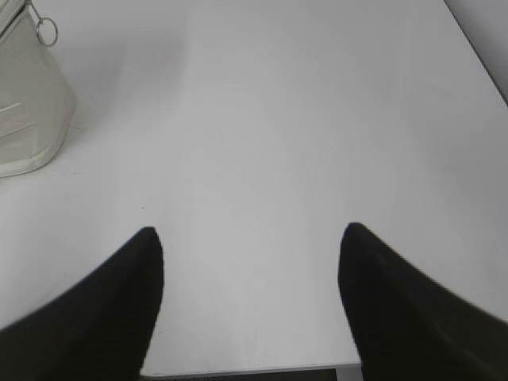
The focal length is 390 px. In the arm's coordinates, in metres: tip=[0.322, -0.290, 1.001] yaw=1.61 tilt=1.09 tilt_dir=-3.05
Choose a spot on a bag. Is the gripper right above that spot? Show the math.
Bag: pixel (27, 104)
Where the gripper would land: below the picture
Offset right in the picture ≈ -0.238 m
Offset up in the picture ≈ 0.254 m
Picture right, in the arm's axes = (cos(yaw), sin(yaw)) = (cos(1.61), sin(1.61)) = (-0.039, 0.999)
Picture up, in the arm's axes = (-sin(yaw), cos(yaw)) = (-0.999, -0.039)
Move = offset right × picture right + offset up × picture up = -0.238 × (-0.039, 0.999) + 0.254 × (-0.999, -0.039) = (-0.244, -0.248) m
Target = tip + move = (0.322, -0.290) + (-0.244, -0.248) = (0.078, -0.538) m
Distance to move = √((-0.244)² + (-0.248)²) = 0.348 m
Lined up (within 0.02 m)? 0.348 ≥ 0.02, so no
